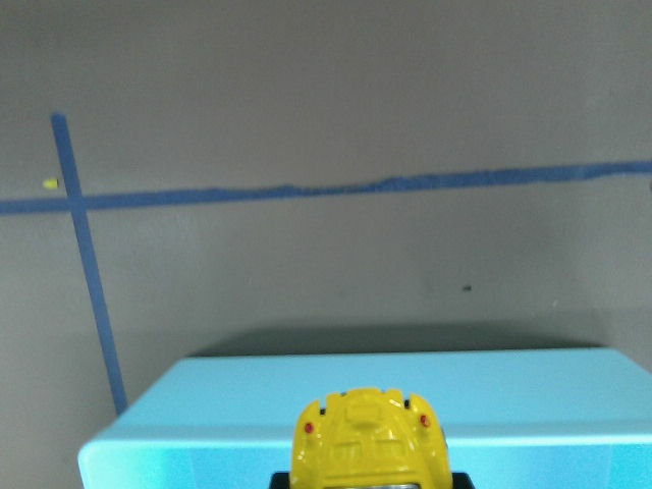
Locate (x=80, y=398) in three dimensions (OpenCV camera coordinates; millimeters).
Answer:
(-183, 116, 350)

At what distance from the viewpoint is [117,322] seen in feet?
1.08

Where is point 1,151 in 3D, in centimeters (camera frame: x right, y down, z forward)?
(-21.2, -6.0, 30.5)

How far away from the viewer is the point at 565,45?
263mm

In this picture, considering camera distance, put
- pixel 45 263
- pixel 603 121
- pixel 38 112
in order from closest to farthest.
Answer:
pixel 603 121 < pixel 38 112 < pixel 45 263

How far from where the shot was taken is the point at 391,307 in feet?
1.02

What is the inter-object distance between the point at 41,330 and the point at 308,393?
20.6 cm

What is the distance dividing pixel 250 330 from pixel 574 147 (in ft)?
0.77

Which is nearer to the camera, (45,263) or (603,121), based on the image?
(603,121)

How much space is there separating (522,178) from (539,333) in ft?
0.34

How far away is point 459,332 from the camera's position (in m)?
0.31

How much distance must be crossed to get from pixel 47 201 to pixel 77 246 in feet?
0.11

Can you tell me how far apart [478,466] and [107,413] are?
0.893ft

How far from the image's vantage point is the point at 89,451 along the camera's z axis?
0.24m

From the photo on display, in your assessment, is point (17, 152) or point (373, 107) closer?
point (373, 107)

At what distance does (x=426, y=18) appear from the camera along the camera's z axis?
0.27m

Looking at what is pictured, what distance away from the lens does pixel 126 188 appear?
30.5 centimetres

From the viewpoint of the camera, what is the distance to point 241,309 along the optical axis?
1.048 feet

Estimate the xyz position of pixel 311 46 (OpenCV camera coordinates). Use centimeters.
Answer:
(-0.9, -11.4, 27.4)

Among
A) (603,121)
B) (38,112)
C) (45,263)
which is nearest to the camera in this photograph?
(603,121)

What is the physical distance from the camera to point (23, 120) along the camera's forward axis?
0.30 meters

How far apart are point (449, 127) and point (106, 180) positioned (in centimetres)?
21.8

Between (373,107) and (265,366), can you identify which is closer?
(373,107)
